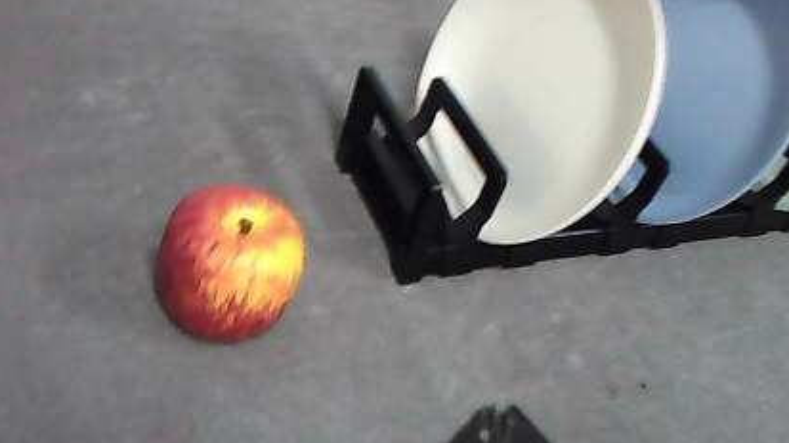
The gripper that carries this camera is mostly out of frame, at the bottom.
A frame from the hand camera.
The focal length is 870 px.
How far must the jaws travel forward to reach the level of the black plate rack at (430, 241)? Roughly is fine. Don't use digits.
thirty-eight centimetres

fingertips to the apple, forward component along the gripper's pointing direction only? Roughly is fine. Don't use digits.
twenty-eight centimetres

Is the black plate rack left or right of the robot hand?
left

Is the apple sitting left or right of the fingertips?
left

